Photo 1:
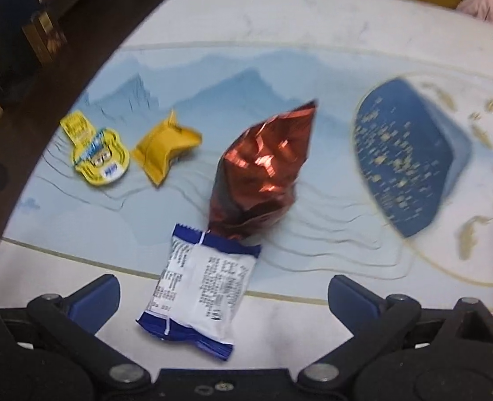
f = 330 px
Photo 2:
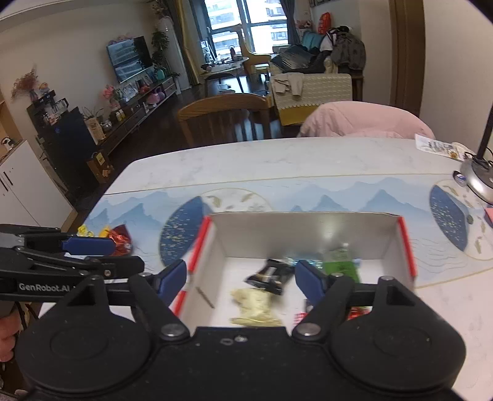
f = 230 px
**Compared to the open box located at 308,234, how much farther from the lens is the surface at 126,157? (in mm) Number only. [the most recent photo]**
2191

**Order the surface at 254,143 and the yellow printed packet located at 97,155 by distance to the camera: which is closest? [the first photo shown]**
surface at 254,143

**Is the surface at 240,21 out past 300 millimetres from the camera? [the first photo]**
Yep

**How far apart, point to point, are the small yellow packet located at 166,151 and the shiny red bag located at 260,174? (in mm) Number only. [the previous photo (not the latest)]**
101

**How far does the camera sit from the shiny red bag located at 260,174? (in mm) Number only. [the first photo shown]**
196

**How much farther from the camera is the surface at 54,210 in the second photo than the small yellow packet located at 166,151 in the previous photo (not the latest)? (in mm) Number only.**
1378

